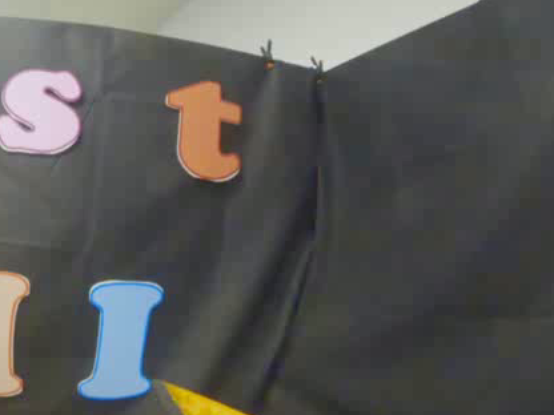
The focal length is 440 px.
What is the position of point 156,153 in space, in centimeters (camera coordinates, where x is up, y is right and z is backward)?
(14.7, -28.6, -99.5)

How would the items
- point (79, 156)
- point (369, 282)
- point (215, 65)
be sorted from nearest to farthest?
1. point (79, 156)
2. point (369, 282)
3. point (215, 65)

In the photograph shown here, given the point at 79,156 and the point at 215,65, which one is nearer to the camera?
the point at 79,156

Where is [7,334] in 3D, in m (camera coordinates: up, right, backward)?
(-0.300, -0.509, -0.691)

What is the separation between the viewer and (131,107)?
3.258ft

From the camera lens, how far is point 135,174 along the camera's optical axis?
3.099 feet

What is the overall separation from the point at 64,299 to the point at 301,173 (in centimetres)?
74.2

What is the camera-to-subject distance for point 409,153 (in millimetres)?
1036

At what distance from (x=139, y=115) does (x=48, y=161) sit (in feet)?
0.899

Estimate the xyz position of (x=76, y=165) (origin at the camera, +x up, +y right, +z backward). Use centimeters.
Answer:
(10.9, -44.0, -87.0)

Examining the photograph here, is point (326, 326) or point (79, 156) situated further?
point (326, 326)

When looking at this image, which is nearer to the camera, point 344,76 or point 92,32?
point 92,32

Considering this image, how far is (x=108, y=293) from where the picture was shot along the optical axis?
0.841 metres

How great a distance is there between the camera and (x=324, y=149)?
1264 mm

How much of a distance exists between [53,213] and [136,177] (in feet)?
0.714

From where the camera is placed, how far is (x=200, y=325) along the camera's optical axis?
952 mm

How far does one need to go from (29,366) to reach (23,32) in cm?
93.6

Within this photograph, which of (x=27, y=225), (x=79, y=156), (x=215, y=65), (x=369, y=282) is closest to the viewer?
(x=27, y=225)

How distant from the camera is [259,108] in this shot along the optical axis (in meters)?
1.240

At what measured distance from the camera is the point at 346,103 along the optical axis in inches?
49.63

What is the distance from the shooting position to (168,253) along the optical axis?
950 millimetres

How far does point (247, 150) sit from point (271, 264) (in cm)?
34.4

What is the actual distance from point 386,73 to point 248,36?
0.920 metres
